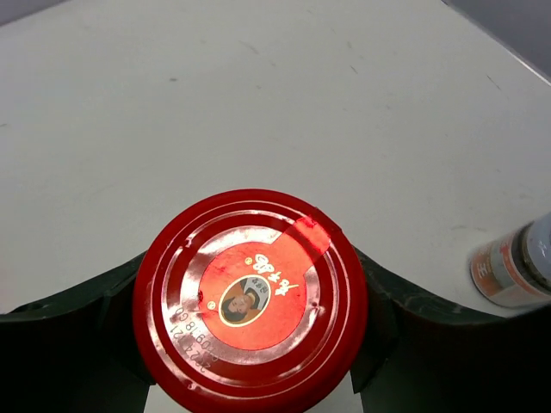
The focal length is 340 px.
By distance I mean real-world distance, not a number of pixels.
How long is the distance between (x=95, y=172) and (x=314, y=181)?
0.796ft

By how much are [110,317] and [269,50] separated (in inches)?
17.47

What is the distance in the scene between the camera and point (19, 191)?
14.34 inches

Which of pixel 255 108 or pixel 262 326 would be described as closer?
pixel 262 326

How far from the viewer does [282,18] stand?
466 millimetres

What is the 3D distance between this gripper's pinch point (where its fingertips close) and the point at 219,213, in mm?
55

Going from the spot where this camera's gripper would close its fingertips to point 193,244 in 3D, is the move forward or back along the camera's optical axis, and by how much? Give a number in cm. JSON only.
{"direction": "back", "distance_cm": 5.6}

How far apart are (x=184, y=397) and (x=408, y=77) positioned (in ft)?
1.475

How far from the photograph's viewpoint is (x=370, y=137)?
1.274ft

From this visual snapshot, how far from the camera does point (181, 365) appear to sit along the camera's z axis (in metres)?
0.080

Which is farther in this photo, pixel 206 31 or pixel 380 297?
pixel 206 31

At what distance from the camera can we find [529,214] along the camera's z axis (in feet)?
1.146

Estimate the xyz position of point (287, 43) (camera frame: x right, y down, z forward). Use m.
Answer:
(0.024, -0.221, 0.447)

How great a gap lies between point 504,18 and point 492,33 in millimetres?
47

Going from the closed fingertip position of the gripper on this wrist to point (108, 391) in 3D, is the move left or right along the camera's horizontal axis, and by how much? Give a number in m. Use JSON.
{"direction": "left", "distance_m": 0.024}

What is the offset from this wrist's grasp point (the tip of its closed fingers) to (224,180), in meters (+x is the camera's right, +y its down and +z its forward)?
(-0.043, -0.049, 0.219)

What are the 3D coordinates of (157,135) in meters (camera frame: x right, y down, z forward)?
(-0.129, -0.086, 0.391)

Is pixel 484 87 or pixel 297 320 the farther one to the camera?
pixel 484 87

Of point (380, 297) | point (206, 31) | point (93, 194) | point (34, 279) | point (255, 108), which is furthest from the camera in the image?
point (206, 31)

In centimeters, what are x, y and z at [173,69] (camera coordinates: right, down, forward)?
(-12.2, -18.0, 43.1)

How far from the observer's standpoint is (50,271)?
1.081 feet

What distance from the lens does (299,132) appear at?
1.285 ft

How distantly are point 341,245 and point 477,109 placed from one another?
1.333 ft

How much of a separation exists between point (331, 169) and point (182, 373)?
12.50 inches

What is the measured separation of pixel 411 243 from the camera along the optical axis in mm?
339

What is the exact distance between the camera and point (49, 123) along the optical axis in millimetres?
399

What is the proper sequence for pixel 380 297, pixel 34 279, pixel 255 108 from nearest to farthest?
pixel 380 297 → pixel 34 279 → pixel 255 108
